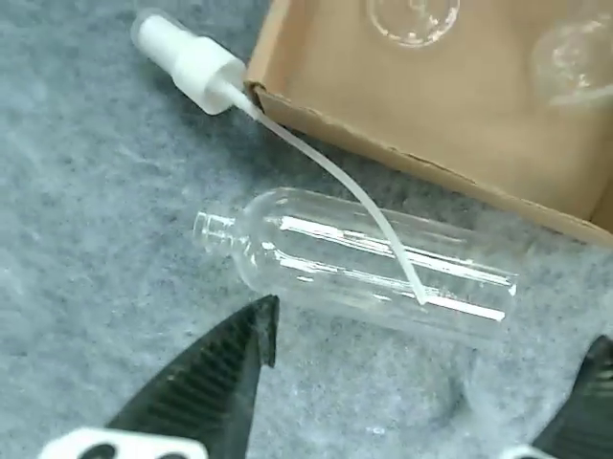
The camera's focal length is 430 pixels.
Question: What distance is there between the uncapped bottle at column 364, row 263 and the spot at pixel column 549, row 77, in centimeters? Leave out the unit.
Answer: 10.7

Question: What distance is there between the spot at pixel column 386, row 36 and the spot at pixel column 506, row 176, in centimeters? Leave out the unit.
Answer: 7.5

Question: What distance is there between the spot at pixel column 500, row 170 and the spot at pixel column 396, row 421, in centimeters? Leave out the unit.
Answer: 11.2

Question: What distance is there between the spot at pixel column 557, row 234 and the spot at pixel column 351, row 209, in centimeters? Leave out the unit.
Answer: 8.6

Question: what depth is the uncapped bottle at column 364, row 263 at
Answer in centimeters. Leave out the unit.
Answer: 17.8

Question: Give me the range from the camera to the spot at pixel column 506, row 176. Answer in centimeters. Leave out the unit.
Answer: 17.7

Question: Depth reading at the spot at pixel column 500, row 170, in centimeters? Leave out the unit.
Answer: 17.7

